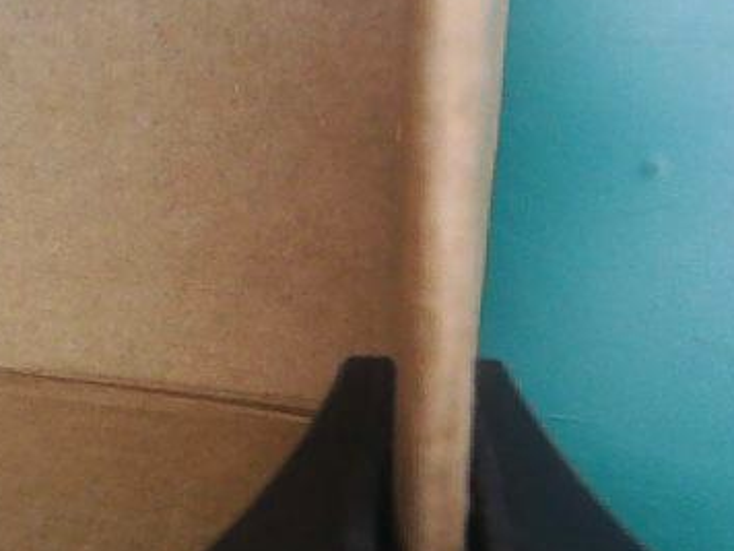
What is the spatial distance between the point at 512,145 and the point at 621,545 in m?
0.12

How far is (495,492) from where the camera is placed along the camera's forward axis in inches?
3.56

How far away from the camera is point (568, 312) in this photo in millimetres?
199

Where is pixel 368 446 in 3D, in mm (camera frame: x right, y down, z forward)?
(0, 16, 98)

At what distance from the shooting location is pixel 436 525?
3.80 inches

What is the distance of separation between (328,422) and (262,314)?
0.10 meters

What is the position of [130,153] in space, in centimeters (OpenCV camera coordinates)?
(-4.4, -2.3, 19.2)

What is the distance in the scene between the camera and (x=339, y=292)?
7.55 inches

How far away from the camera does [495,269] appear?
19.7cm

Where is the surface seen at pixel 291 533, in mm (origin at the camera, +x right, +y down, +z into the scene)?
(-6, 20, 84)

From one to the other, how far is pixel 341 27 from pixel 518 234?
0.05 metres

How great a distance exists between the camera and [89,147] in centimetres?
19.3

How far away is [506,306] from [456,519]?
10.6cm

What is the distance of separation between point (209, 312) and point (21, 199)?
0.138 feet

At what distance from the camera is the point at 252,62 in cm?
18.3

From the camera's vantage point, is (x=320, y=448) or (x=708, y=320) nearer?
(x=320, y=448)

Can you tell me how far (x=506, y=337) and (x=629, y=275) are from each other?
0.088 feet

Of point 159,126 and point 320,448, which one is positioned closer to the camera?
point 320,448

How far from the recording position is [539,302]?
199mm

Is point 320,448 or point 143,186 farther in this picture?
point 143,186

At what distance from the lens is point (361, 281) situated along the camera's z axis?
0.625ft
